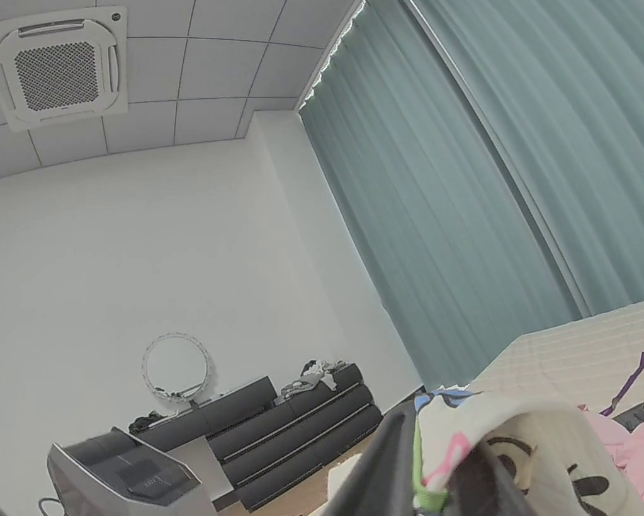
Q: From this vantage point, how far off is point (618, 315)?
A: 0.84 meters
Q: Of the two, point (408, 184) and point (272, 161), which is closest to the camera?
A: Point (408, 184)
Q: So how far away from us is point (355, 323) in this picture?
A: 2.55 meters
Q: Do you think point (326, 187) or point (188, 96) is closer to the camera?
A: Point (188, 96)
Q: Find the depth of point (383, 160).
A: 2.25 meters
